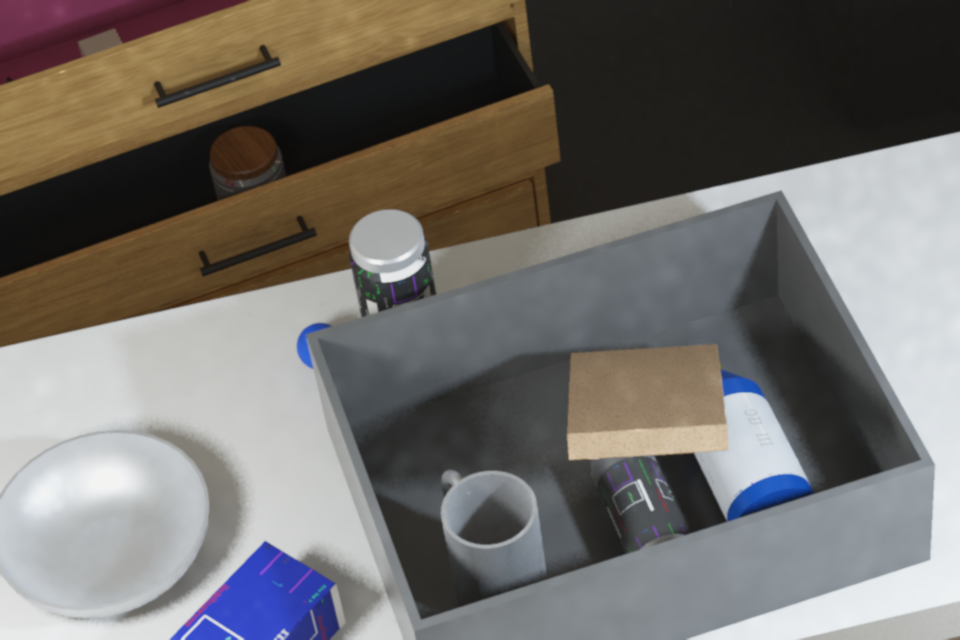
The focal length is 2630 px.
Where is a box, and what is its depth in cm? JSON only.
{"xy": [646, 402], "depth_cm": 195.6}
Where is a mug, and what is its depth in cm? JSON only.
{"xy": [490, 522], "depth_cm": 202.0}
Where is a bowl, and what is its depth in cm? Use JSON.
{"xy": [101, 523], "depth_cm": 210.6}
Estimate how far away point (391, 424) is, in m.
2.15
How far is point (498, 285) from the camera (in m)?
2.08
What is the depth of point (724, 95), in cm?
370.1
